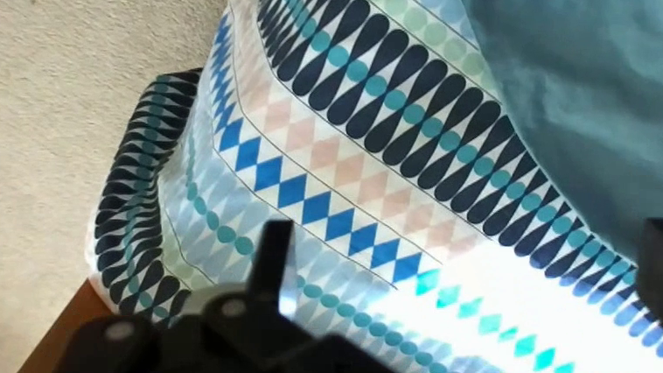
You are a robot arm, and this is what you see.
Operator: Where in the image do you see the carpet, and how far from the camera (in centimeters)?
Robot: (3, 57), 117.7 centimeters
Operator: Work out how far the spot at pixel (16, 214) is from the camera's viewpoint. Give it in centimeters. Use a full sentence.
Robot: In this image, the depth of the spot at pixel (16, 214) is roughly 133.9 centimeters.
